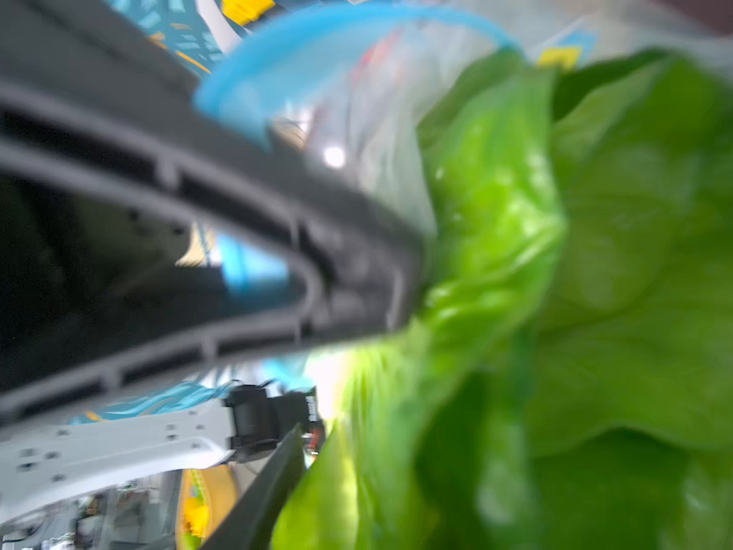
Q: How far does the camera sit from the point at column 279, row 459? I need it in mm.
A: 83 millimetres
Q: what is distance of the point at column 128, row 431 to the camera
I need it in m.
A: 0.322 metres
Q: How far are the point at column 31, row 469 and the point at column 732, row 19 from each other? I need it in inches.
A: 23.2 inches
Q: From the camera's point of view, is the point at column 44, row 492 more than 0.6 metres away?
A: no
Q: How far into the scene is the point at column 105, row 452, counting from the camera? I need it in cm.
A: 30.2 centimetres
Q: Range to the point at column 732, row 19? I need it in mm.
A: 179 millimetres
